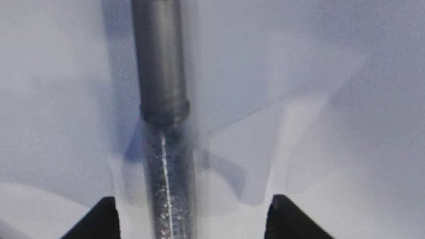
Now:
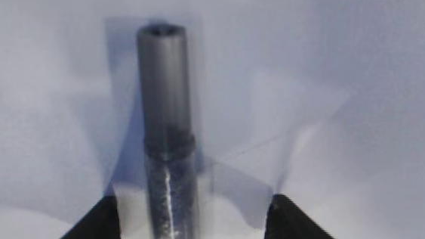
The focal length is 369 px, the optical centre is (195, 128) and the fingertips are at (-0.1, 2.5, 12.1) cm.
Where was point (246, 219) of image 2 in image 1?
[243, 194]
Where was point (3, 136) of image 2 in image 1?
[3, 104]
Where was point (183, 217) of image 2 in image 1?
[179, 182]
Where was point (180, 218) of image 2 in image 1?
[176, 182]
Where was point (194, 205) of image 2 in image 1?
[189, 170]
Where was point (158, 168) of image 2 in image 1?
[154, 132]
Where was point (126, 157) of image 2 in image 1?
[123, 123]
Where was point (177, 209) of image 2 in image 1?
[172, 173]
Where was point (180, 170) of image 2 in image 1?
[175, 135]
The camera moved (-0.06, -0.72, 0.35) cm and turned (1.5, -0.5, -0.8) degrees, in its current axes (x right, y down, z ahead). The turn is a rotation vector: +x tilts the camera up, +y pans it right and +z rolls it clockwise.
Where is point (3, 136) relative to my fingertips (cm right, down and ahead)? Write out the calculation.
In image 1: (3, 104)
Lens distortion: small
Corrected for the turn = (3, 104) rotated by (-1.5, 0.5, 0.8) degrees = (8, 111)
Disparity in y = 111 − 136 = -25 px
Pixels from centre = 111 − 128 = -17 px
Depth = (focal length × move down − pixels from centre × move ahead) ÷ disparity = (369 × (-0.72) − (-17) × 0.35) ÷ (-25) = (-265.68 − (-5.95)) ÷ (-25) = -259.73 ÷ (-25) = 10.4 cm
Right of the camera = (x − centre x) × depth ÷ focal length = (3 − 195) × 10.4 ÷ 369 = -5.4 cm
Down from the camera = (y − centre y) × depth ÷ focal length = (136 − 128) × 10.4 ÷ 369 = 0.2 cm
Offset = (right, down, depth) − fingertips = (-5.4, 0.2, 10.4) − (-0.1, 2.5, 12.1) = (-5.3, -2.3, -1.7) cm
Between the fingers? no
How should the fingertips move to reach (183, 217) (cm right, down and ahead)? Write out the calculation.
In image 1: (179, 182)
Lens distortion: small
Corrected for the turn = (179, 182) rotated by (-1.5, 0.5, 0.8) degrees = (181, 192)
Disparity in y = 192 − 217 = -25 px
Pixels from centre = 192 − 128 = 64 px
Depth = (focal length × move down − pixels from centre × move ahead) ÷ disparity = (369 × (-0.72) − 64 × 0.35) ÷ (-25) = (-265.68 − 22.4) ÷ (-25) = -288.08 ÷ (-25) = 11.5 cm
Right of the camera = (x − centre x) × depth ÷ focal length = (183 − 195) × 11.5 ÷ 369 = -0.4 cm
Down from the camera = (y − centre y) × depth ÷ focal length = (217 − 128) × 11.5 ÷ 369 = 2.8 cm
Offset = (right, down, depth) − fingertips = (-0.4, 2.8, 11.5) − (-0.1, 2.5, 12.1) = (-0.3, 0.3, -0.6) cm
Between the fingers? yes
